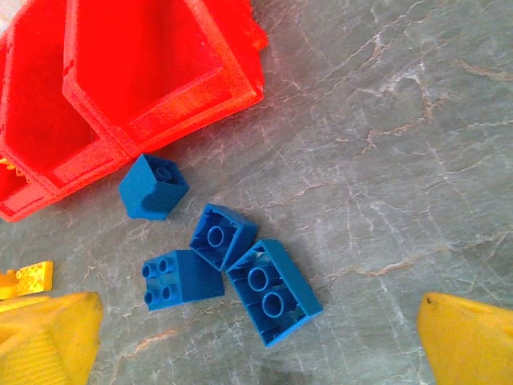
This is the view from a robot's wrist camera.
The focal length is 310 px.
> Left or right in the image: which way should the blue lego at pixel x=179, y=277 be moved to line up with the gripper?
right
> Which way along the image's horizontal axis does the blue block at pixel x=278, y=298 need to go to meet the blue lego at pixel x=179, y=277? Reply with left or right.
left
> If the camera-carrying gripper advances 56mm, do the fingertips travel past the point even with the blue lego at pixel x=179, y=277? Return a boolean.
false
